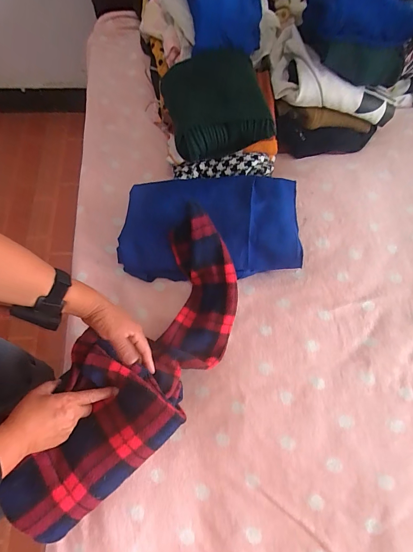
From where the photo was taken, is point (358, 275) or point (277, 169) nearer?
point (358, 275)

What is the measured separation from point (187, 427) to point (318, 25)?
0.80m

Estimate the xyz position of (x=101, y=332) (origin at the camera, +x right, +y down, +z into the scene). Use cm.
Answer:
(-15.7, 8.7, 46.5)

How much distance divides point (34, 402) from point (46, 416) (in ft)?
0.09

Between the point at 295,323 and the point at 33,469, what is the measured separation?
1.586 ft

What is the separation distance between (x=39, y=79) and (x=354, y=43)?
4.547 ft

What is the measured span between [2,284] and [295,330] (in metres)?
0.47

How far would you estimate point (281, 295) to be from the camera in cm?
62.1

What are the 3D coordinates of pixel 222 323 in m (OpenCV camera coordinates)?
(0.029, 0.088, 0.558)

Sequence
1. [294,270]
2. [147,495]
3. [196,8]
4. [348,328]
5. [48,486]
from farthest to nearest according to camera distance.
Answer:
[196,8], [294,270], [348,328], [147,495], [48,486]

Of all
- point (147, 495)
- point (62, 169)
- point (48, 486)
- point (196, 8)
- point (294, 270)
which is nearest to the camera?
point (48, 486)

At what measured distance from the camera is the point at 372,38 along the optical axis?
62.6 centimetres

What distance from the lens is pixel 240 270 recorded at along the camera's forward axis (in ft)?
2.04

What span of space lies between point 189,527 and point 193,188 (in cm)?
60.9

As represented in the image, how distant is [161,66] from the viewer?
77.5 centimetres

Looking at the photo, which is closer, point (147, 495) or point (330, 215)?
point (147, 495)

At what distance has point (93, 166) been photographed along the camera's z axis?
2.661ft

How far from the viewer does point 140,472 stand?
1.647 feet

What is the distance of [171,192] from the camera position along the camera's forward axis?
66.5cm

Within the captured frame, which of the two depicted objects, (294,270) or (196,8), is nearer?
(294,270)

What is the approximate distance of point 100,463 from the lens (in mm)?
431

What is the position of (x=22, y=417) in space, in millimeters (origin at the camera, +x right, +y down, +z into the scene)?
(-252, 193, 414)

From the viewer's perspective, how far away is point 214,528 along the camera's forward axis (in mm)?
457
